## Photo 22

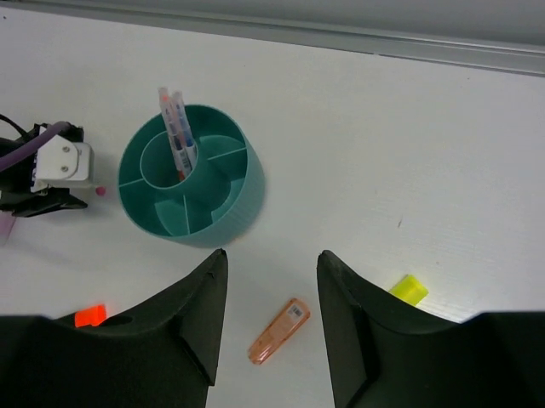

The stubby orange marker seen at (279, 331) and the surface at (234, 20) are 47 cm apart.
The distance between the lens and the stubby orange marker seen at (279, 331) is 36 cm.
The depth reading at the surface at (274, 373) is 37 cm.
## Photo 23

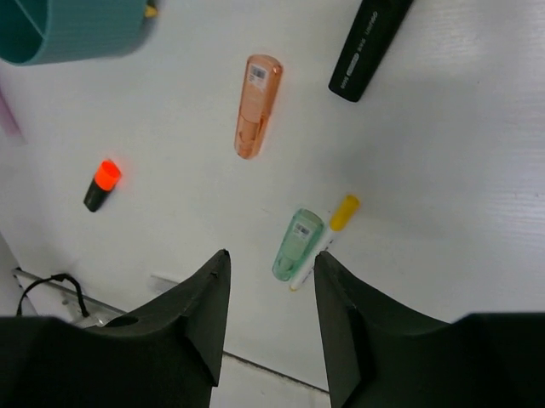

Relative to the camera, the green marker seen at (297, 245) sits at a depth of 30 cm.
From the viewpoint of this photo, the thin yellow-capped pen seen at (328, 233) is 29 cm away.
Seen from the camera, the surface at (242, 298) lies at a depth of 39 cm.
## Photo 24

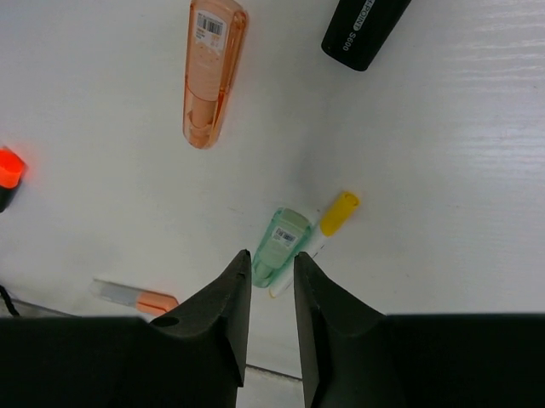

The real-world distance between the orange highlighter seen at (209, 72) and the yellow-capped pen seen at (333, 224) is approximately 11 cm.
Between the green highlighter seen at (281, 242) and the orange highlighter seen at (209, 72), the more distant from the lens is the green highlighter.
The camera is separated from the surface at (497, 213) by 18 cm.
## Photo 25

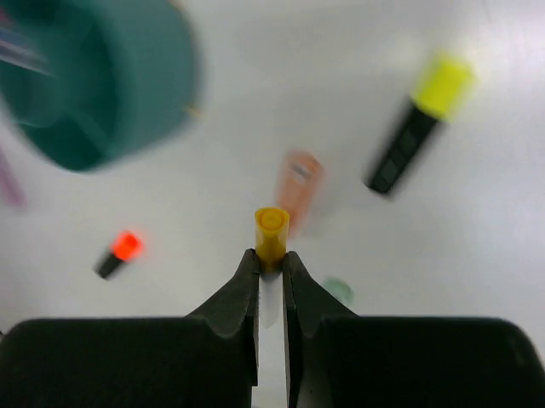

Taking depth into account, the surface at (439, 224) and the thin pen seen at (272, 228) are 20 cm apart.
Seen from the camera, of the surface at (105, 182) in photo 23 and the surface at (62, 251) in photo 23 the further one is the surface at (62, 251) in photo 23.
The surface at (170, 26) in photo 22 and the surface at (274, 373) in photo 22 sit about 54 cm from each other.
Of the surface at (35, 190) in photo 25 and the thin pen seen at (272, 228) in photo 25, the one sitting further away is the surface at (35, 190) in photo 25.
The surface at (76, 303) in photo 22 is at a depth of 44 cm.
